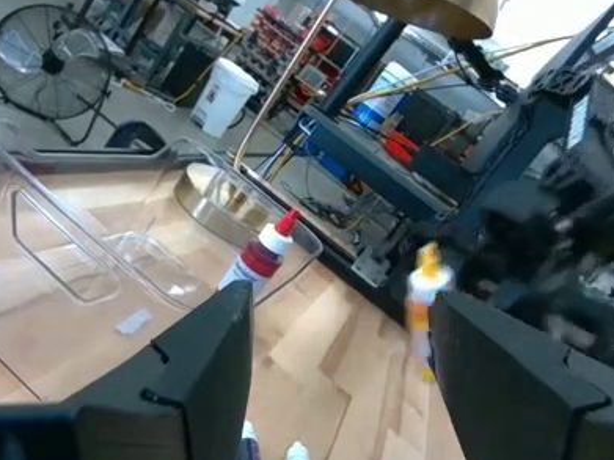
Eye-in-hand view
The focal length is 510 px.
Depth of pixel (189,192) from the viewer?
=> Approx. 53.5 centimetres
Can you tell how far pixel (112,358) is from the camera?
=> Approx. 29.2 centimetres
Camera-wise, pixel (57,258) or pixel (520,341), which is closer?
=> Pixel (520,341)
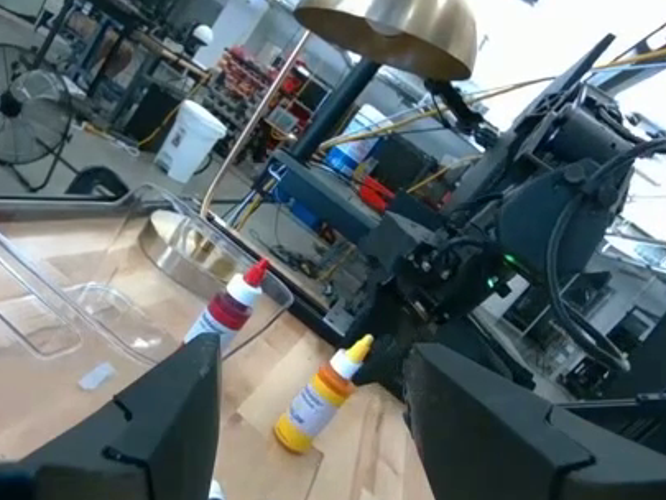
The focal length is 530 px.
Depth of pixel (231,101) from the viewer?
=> Approx. 342.8 centimetres
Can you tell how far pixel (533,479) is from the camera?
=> Approx. 6.8 centimetres
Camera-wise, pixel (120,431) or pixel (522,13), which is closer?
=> Pixel (120,431)
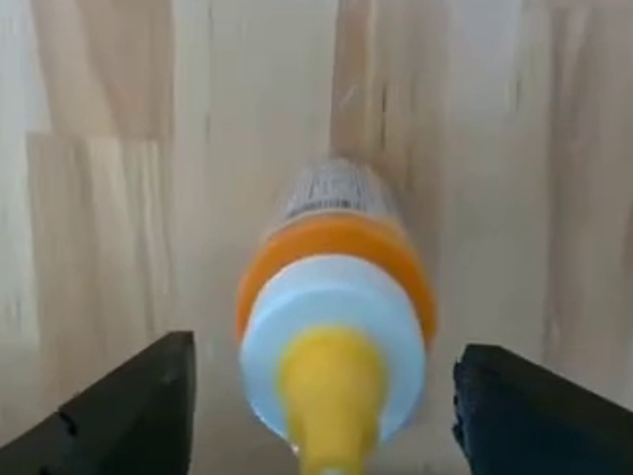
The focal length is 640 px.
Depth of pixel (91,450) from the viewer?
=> Approx. 6.3 centimetres
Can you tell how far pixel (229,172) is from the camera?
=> Approx. 18.4 centimetres
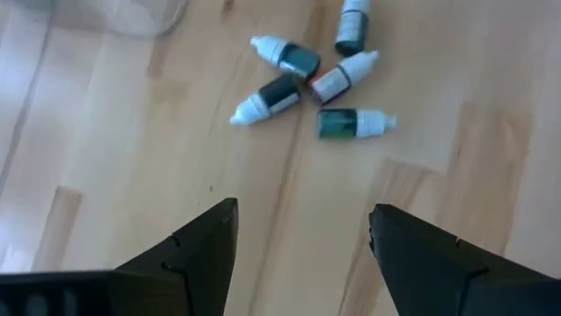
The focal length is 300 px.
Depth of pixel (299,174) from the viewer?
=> Approx. 20.5 centimetres
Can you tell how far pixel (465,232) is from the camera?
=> Approx. 18.7 centimetres
